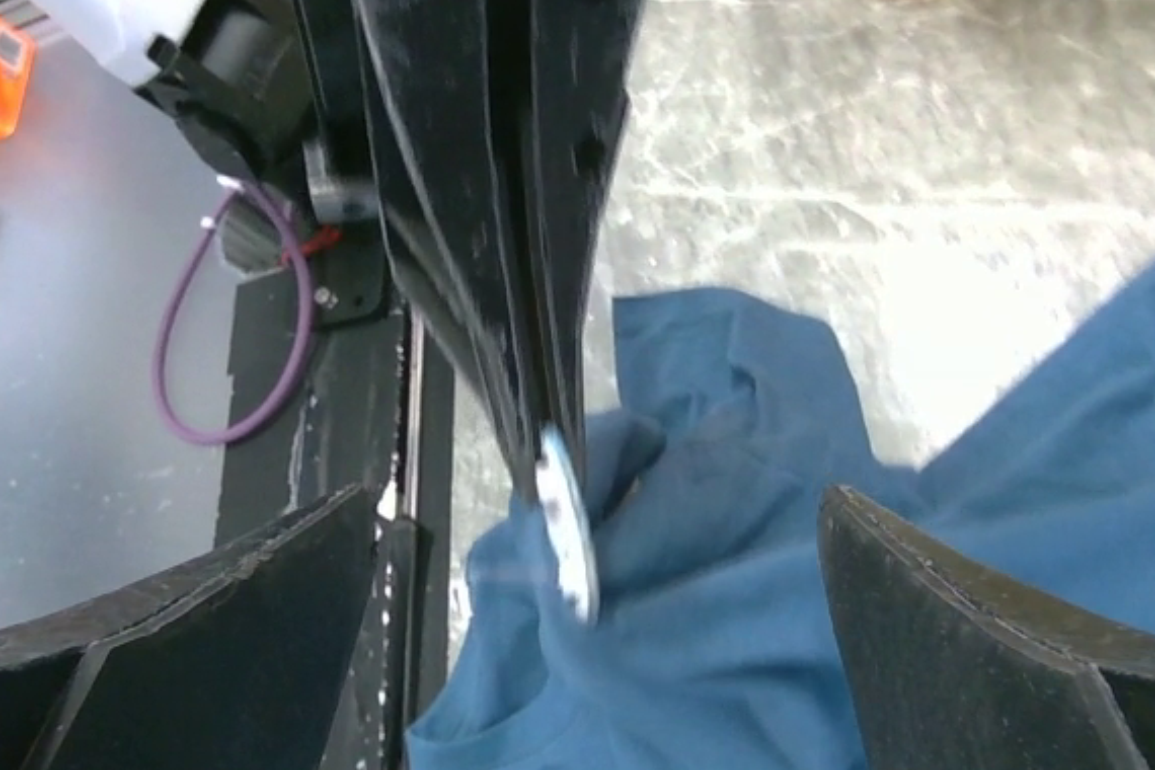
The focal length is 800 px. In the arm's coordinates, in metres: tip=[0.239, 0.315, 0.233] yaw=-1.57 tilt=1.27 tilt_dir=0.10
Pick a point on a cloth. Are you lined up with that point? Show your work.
Cloth: at (667, 750)
Where the gripper would land, going straight down: (759, 622)
Error right in the image ≈ -0.047 m
Error up in the image ≈ -0.048 m
Image right, in the arm's axes = (cos(yaw), sin(yaw)) = (cos(-1.57), sin(-1.57)) = (0.001, -1.000)
Image up, in the arm's axes = (-sin(yaw), cos(yaw)) = (1.000, 0.001)
Move = error right * image right + error up * image up = -0.047 * (0.001, -1.000) + (-0.048) * (1.000, 0.001) = (-0.048, 0.047) m
New position = tip + move = (0.239, 0.315) + (-0.048, 0.047) = (0.191, 0.362) m
Distance to move = sqrt((-0.048)^2 + 0.047^2) = 0.067 m
Lined up (within 0.02 m)? 0.067 >= 0.02, so no
